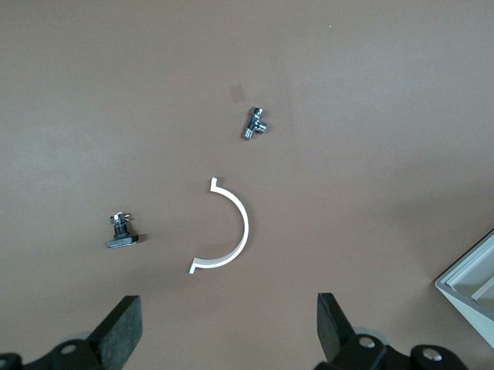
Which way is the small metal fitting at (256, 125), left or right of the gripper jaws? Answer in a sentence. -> Measured against the claw, the small metal fitting at (256, 125) lies right.
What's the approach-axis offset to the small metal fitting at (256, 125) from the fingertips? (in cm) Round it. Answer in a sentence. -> Measured along the approach axis, the fingertips are short of the small metal fitting at (256, 125) by 41 centimeters.
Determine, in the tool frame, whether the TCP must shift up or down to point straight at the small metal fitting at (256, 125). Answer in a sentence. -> In the end effector's frame, pointing straight at the small metal fitting at (256, 125) requires the gripper to move up.
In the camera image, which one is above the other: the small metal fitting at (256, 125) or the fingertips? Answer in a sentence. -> The small metal fitting at (256, 125) appears above the fingertips in the camera image.
